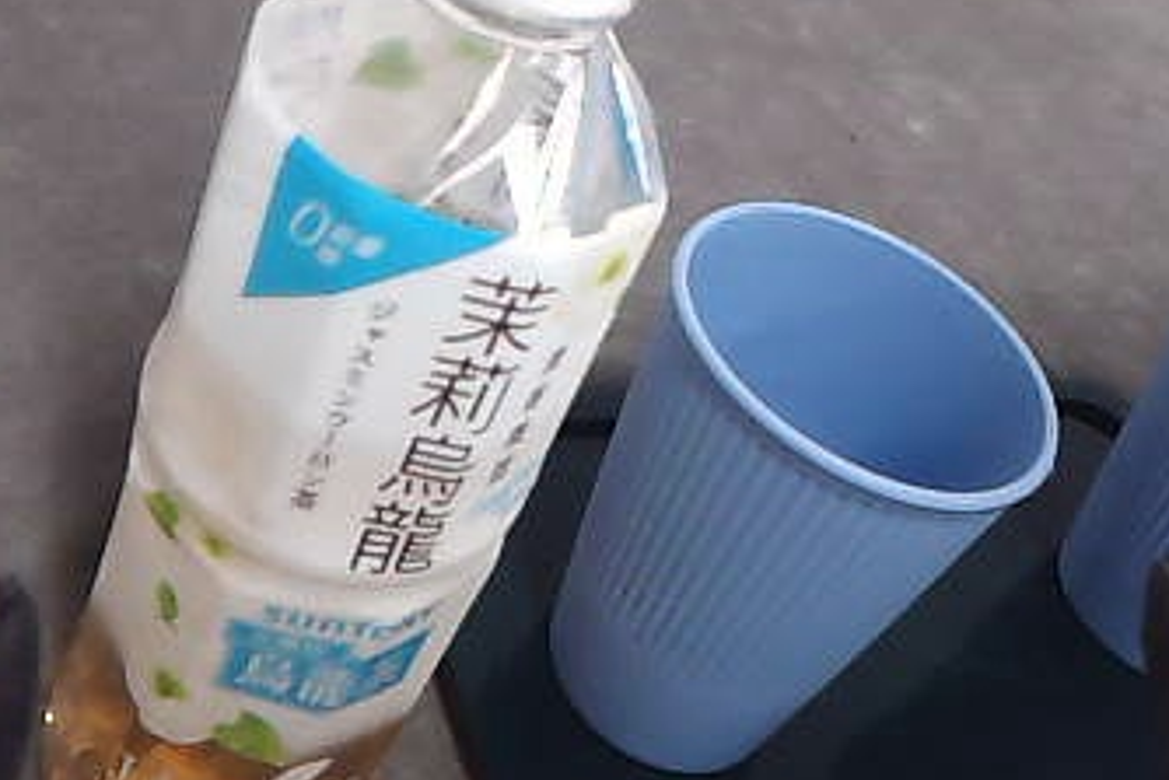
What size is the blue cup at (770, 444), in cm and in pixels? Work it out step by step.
Real size ≈ 12.1 cm
Opposite edges: (554, 649), (951, 275)
Apparent size = √((951 − 554)² + (649 − 275)²) = 545 px
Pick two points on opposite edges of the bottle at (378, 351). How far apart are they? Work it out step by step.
Real size ≈ 6.0 cm
Opposite edges: (175, 288), (566, 411)
Apparent size = √((566 − 175)² + (411 − 288)²) = 410 px
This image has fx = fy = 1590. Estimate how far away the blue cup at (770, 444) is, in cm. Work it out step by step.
Depth = focal length × real size / apparent size = 1590 × 12.1 / 545 = 35.3 cm
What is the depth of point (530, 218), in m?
0.204
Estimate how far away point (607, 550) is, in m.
0.333
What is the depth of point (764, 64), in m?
0.640
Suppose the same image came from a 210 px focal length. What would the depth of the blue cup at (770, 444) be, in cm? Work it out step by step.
Depth = focal length × real size / apparent size = 210 × 12.1 / 545 = 4.7 cm
